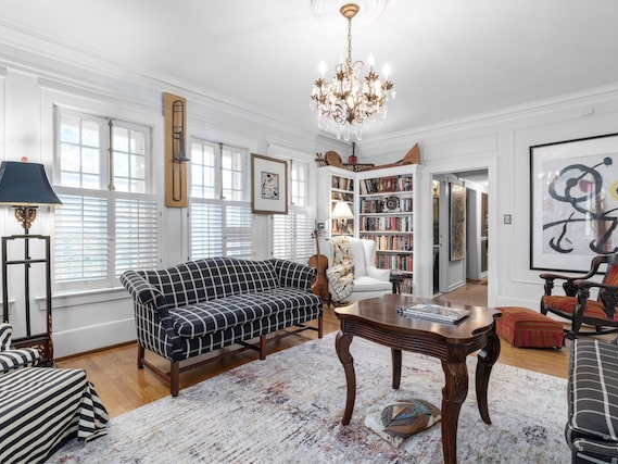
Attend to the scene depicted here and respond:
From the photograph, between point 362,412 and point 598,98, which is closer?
point 362,412

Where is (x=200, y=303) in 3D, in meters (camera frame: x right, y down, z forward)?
(-0.97, 0.64, 2.98)

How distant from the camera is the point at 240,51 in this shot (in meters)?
2.96

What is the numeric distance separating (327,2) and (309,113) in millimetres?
2278

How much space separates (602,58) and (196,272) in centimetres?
429

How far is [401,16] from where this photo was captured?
2.45 meters

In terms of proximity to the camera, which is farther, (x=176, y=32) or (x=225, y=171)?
(x=225, y=171)

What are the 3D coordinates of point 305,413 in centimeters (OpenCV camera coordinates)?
(-2, 113, 206)

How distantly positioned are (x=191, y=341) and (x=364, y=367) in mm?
1386

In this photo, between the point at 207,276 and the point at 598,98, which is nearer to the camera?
the point at 207,276

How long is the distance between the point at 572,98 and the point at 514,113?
61 cm

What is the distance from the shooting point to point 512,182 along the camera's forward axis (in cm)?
440

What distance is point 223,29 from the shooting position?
2642 millimetres

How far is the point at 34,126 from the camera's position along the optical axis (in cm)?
278

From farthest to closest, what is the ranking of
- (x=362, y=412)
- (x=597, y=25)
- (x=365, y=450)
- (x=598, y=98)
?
(x=598, y=98)
(x=597, y=25)
(x=362, y=412)
(x=365, y=450)

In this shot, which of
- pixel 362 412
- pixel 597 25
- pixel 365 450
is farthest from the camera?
pixel 597 25

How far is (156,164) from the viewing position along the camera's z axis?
3518mm

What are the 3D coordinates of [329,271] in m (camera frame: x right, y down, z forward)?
(0.29, 0.55, 4.64)

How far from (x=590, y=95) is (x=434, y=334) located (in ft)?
13.0

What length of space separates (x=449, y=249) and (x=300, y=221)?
2928mm

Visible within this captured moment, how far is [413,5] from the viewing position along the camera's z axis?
7.63 ft

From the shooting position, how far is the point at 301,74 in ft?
11.1

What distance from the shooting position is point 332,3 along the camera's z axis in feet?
7.51
